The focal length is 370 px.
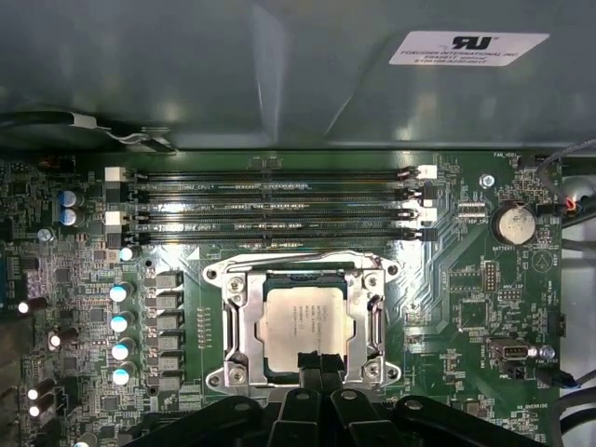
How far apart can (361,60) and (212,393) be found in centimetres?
17.7

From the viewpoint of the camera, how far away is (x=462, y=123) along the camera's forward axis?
0.152m

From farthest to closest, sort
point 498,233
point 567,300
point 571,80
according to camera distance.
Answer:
point 567,300, point 498,233, point 571,80

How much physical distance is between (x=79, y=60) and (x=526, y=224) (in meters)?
0.211

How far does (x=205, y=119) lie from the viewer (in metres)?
0.151

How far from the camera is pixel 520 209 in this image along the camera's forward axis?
196mm

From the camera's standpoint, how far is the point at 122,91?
0.117 metres

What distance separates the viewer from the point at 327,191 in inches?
7.61

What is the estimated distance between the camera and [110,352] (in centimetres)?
19.0

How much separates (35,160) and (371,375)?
0.195m

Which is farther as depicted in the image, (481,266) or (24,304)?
(481,266)

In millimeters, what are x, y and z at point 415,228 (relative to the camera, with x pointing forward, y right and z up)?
(189, 61, 0)

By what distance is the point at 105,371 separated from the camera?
190mm

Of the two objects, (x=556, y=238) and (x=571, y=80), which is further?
(x=556, y=238)

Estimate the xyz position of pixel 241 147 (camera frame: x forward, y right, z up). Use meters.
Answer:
(0.191, -0.029, 0.042)

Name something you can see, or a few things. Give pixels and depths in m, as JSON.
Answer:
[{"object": "dark metal-framed socket", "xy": [234, 321], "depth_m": 0.189}]

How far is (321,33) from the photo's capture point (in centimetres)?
7.8

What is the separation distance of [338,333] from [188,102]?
0.130 metres
